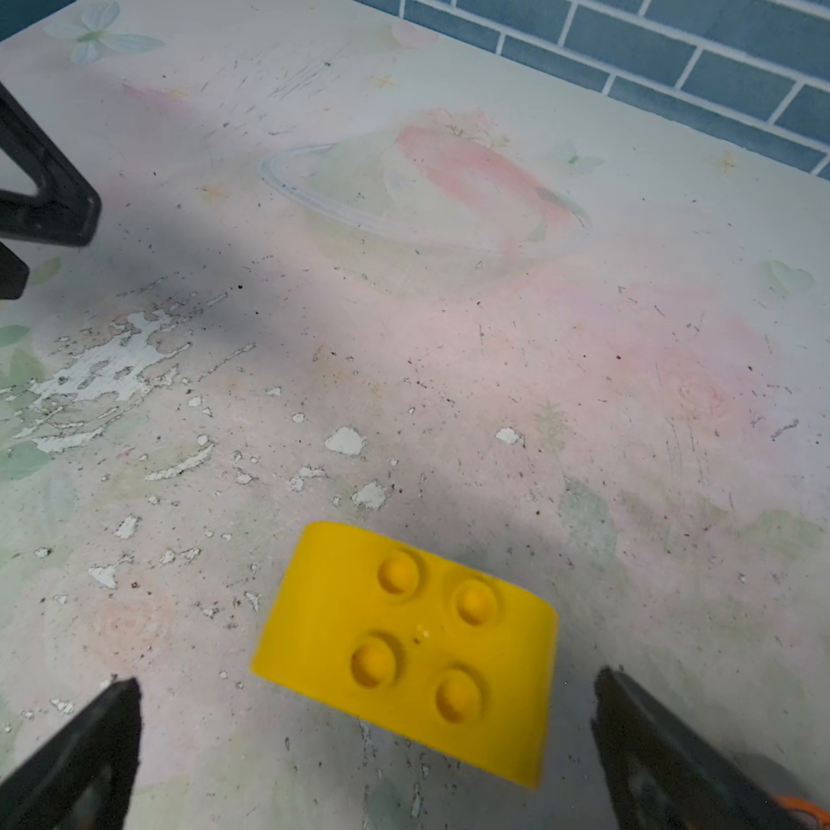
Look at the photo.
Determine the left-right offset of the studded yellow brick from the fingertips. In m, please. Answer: right: 0.008
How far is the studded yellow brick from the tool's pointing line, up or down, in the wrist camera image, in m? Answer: up: 0.014
